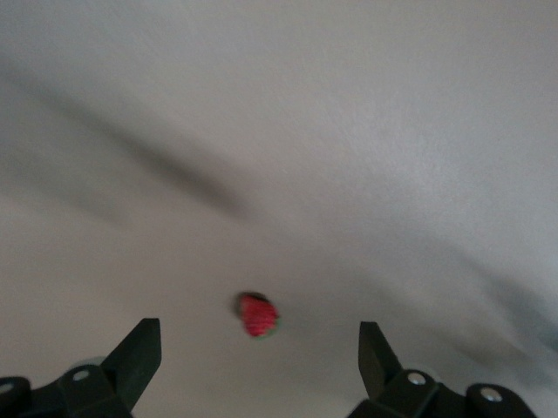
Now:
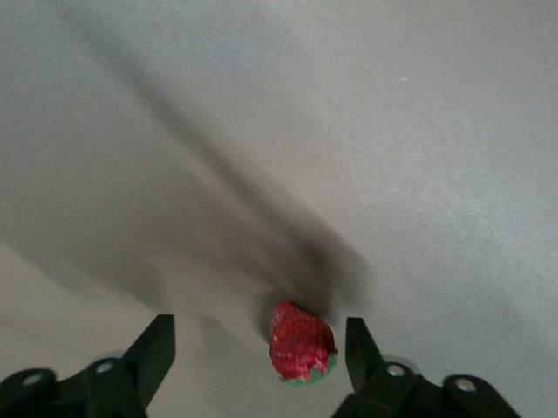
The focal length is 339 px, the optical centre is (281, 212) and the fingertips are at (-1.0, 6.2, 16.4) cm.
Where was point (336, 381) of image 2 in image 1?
[286, 334]
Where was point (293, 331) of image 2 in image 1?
[254, 313]
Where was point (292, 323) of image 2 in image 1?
[251, 307]
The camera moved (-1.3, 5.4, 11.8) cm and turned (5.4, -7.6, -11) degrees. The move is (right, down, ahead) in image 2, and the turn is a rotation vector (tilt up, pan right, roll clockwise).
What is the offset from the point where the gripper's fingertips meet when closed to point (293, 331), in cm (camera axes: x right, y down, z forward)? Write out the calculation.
Same point in image 1: (254, 313)
Lens distortion: small, but the parallax is too slight for a reliable depth
Depth ≈ 14.5 cm
Right of the camera = (x − centre x) × depth ÷ focal length = (293 − 281) × 14.5 ÷ 339 = 0.5 cm
Down from the camera = (y − centre y) × depth ÷ focal length = (331 − 212) × 14.5 ÷ 339 = 5.1 cm
From the fingertips = (right, down, depth) − fingertips = (0.5, 5.1, 14.5) − (-1.0, 6.2, 16.4) = (1.5, -1.1, -1.9) cm
If I closed now, would that point be between the fingertips? maybe
